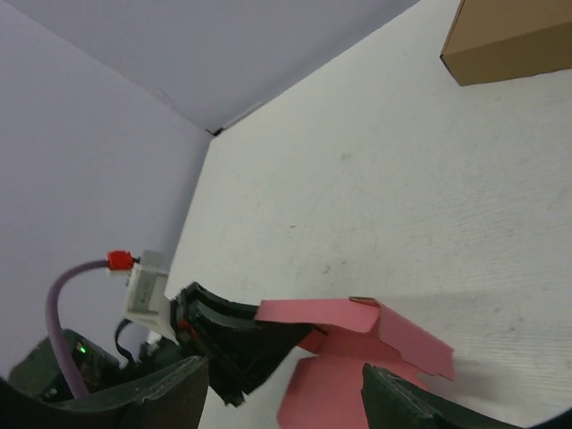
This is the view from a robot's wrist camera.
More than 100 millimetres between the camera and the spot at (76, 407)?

nope

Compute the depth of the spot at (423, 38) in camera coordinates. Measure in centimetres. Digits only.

46.4

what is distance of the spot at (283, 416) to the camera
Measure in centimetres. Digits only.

33.0

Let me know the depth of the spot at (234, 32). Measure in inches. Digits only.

27.5

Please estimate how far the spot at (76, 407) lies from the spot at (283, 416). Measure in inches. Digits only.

12.2

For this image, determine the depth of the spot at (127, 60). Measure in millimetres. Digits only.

808

